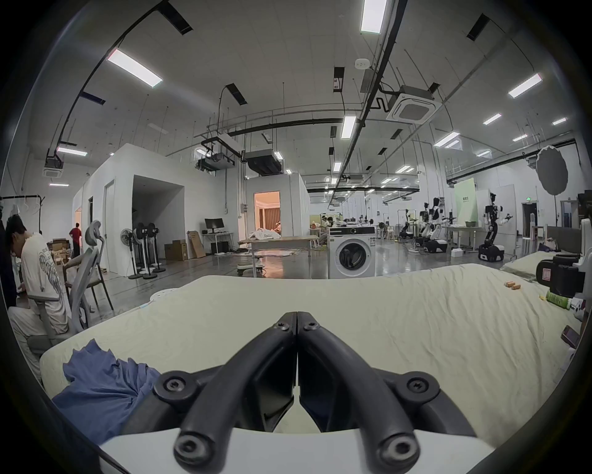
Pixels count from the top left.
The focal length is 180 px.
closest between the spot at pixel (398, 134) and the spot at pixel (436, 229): The spot at pixel (436, 229)
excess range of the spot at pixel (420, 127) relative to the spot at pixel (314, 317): 3.66 m
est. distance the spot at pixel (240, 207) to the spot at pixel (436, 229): 6.77 m
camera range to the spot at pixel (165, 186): 4.20 m
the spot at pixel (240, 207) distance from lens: 6.58 m
